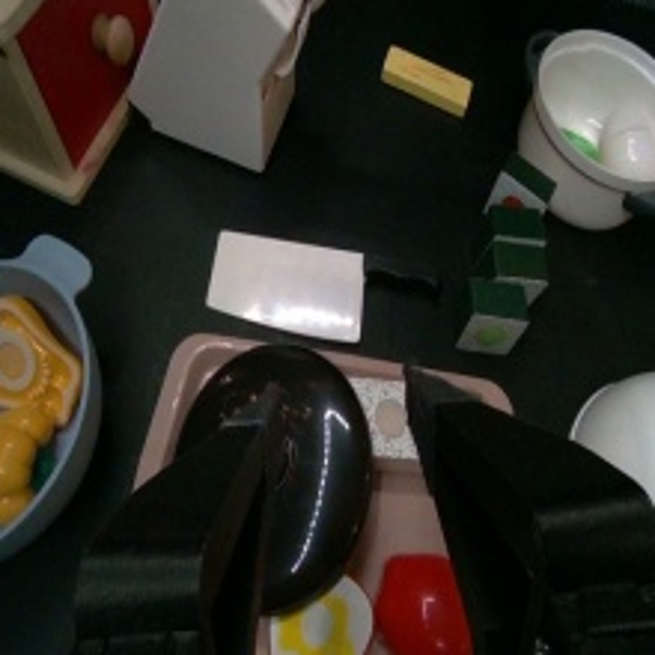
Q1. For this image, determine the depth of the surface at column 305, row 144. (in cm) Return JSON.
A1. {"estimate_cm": 39.3}

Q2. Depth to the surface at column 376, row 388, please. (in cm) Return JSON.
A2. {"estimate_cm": 29.5}

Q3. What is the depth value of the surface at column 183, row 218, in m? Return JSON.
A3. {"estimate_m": 0.358}

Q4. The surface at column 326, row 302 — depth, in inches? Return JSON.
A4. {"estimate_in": 13.2}

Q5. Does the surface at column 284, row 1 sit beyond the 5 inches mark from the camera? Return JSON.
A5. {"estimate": true}

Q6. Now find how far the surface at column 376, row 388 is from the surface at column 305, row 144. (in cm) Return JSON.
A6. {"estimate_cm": 18.2}

